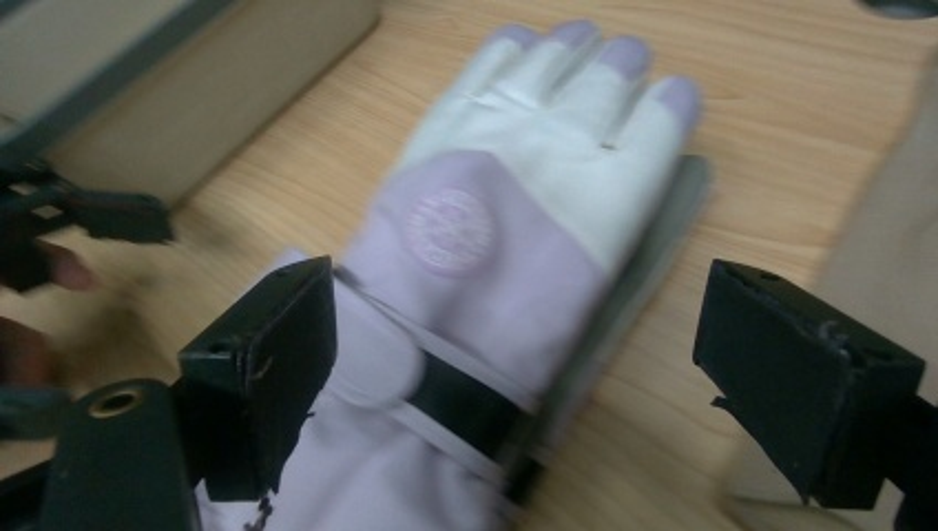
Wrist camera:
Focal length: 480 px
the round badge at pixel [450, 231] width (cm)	2.9
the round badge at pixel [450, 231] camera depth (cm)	16.2
